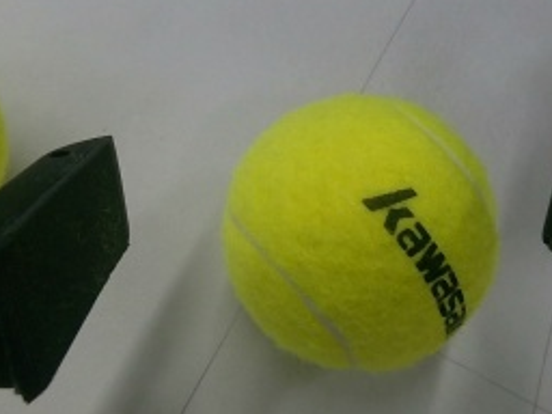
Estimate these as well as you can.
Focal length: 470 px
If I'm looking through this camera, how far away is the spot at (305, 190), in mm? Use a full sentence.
The camera is separated from the spot at (305, 190) by 90 mm.
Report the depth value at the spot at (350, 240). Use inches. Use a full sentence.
Along the camera's viewing axis, the spot at (350, 240) is 3.4 in out.
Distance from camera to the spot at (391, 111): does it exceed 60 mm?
yep
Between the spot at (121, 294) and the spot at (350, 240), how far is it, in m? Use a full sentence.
Measured in 3D, the distance from the spot at (350, 240) to the spot at (121, 294) is 0.079 m.
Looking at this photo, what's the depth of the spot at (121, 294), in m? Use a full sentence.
The spot at (121, 294) is at a depth of 0.137 m.
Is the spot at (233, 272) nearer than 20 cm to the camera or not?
yep
